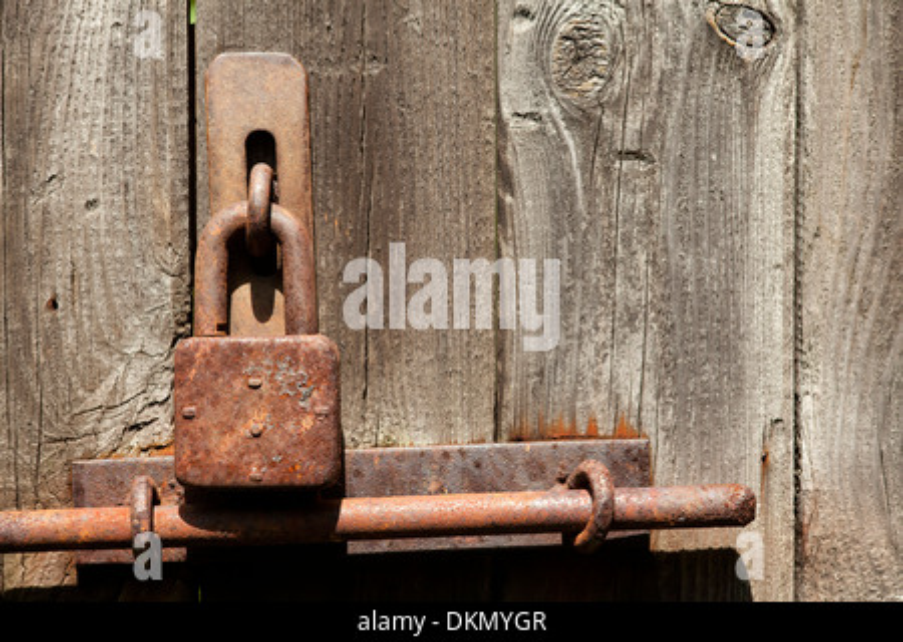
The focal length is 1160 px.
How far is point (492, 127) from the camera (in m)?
0.52
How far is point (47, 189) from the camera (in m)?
0.49
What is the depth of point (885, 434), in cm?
53.6
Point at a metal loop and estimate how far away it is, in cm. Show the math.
Location: (219, 271)
Endpoints: (195, 269), (316, 273)
Span in the image = √((316 − 195)² + (273 − 269)²) = 121 px
True span ≈ 4.7 cm
Depth = focal length × true span / span in the image = 1160 × 4.7 / 121 = 45.1 cm
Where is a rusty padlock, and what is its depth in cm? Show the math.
Location: (257, 378)
Endpoints: (245, 203), (261, 488)
Span in the image = √((261 − 245)² + (488 − 203)²) = 285 px
True span ≈ 11.0 cm
Depth = focal length × true span / span in the image = 1160 × 11.0 / 285 = 44.8 cm
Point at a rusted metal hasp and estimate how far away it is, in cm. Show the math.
Location: (257, 169)
Endpoints: (257, 53), (259, 336)
Span in the image = √((259 − 257)² + (336 − 53)²) = 283 px
True span ≈ 12.0 cm
Depth = focal length × true span / span in the image = 1160 × 12.0 / 283 = 49.2 cm
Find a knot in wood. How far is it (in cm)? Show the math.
Location: (584, 57)
Endpoints: (574, 103), (596, 9)
Span in the image = √((596 − 574)² + (103 − 9)²) = 97 px
True span ≈ 4.3 cm
Depth = focal length × true span / span in the image = 1160 × 4.3 / 97 = 51.4 cm
